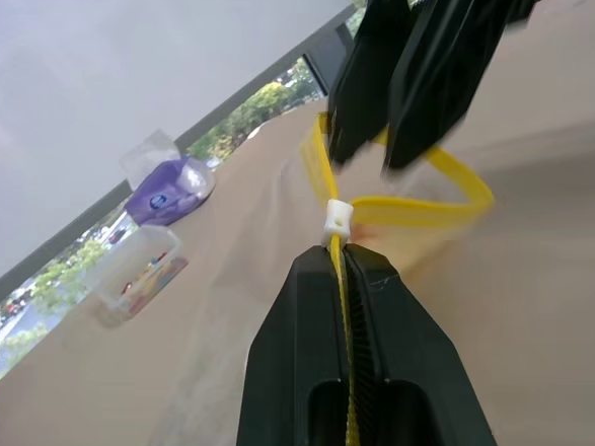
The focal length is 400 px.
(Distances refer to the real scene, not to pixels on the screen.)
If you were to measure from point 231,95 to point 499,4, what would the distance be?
847 mm

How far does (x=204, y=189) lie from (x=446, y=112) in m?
0.450

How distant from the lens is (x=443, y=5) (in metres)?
0.110

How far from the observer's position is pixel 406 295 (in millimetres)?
72

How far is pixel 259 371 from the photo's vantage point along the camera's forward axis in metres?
0.063

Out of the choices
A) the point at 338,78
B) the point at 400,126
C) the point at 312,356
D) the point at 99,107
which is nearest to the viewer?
the point at 312,356

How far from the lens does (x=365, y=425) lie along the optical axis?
6.7 centimetres

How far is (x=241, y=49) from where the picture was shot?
2.960ft

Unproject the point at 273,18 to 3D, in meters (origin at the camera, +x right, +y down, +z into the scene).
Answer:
(-0.056, -0.470, 0.918)

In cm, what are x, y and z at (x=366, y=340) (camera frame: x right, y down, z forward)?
(1.1, 1.9, 6.6)

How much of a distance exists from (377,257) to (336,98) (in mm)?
92

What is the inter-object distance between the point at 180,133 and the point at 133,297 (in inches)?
20.41

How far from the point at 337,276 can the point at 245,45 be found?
3.050 ft

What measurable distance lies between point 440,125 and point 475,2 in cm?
3.3

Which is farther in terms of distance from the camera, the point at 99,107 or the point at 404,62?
the point at 99,107

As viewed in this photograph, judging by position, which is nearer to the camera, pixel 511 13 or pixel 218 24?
pixel 511 13

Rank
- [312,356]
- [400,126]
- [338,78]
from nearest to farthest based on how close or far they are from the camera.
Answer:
[312,356], [400,126], [338,78]

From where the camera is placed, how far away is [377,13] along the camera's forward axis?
14.1 cm

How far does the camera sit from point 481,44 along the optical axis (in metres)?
0.113

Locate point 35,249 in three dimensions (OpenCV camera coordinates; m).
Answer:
(-0.475, 0.049, 0.721)

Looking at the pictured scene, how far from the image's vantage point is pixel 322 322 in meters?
0.067

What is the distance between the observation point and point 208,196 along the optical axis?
1.805 feet
